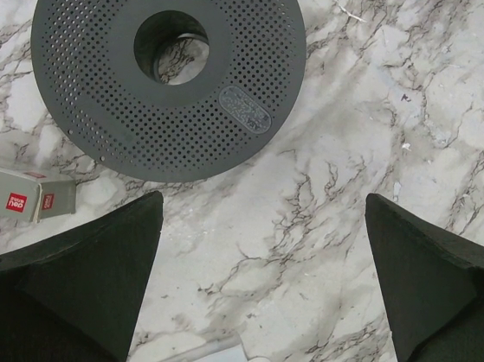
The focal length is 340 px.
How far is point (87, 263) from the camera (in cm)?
9.0
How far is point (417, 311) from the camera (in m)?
0.094
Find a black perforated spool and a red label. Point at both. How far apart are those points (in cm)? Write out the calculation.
Black perforated spool: at (113, 3), depth ≈ 24.5 cm
Red label: at (17, 201), depth ≈ 25.5 cm
Offset in the image plane ≈ 16.6 cm
Depth offset = 25.5 − 24.5 = 1.0 cm
Distance = √(offset in the image plane² + depth offset²) = √(16.6² + 1.0²) = 16.6 cm
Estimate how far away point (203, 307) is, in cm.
31.8
